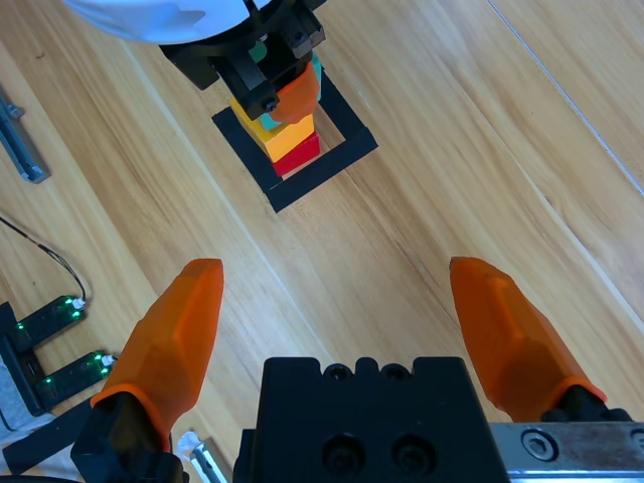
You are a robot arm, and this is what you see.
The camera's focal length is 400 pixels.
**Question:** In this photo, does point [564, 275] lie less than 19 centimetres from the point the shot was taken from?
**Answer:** Nope.

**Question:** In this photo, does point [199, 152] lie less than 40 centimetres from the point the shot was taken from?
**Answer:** Yep.

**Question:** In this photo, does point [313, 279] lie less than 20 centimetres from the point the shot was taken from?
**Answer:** Nope.

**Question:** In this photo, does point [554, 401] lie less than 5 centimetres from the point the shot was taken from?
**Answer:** Nope.

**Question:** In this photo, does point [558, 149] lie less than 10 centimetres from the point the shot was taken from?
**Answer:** Nope.

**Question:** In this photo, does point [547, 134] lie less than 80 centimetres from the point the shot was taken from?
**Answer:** Yep.

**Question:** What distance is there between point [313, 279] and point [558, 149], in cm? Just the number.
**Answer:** 23.0

